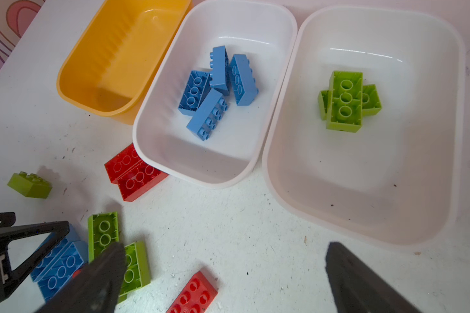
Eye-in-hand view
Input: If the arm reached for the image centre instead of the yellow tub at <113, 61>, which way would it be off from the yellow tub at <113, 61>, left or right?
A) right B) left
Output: A
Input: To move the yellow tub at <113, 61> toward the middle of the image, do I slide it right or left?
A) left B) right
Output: B
